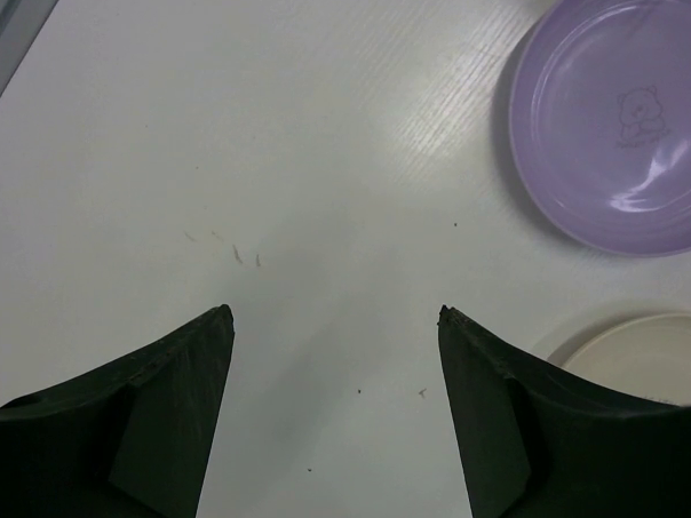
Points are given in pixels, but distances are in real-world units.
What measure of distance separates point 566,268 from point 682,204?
0.09 m

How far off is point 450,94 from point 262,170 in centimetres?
14.9

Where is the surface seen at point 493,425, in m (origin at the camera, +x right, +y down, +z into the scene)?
(0.030, 0.034, 0.090)

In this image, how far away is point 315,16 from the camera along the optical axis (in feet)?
1.05

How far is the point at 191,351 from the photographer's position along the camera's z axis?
114 millimetres

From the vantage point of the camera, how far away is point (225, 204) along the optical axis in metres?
0.35

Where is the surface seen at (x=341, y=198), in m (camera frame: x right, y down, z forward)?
(-0.003, -0.046, 0.340)

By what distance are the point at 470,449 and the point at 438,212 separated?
0.802ft

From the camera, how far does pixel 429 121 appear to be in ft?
1.07

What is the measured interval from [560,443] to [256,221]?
0.31 m

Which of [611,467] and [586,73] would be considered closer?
[611,467]

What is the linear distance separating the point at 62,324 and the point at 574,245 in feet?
1.36

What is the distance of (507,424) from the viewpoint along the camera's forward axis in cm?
8.1

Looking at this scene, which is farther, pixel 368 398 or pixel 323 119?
pixel 368 398

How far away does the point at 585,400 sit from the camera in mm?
69

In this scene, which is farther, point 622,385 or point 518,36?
point 622,385

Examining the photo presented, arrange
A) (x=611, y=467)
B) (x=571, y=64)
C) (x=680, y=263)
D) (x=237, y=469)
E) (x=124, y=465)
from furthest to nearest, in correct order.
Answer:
(x=237, y=469) → (x=680, y=263) → (x=571, y=64) → (x=124, y=465) → (x=611, y=467)

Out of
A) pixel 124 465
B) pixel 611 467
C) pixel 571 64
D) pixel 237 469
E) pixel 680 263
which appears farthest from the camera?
pixel 237 469

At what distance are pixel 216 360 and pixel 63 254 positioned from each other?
0.29 meters

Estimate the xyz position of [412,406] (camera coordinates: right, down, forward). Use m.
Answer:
(0.055, 0.120, 0.364)

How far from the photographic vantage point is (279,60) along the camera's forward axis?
32.7cm

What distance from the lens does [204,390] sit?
0.12m

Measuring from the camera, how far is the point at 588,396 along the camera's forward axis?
0.07 metres
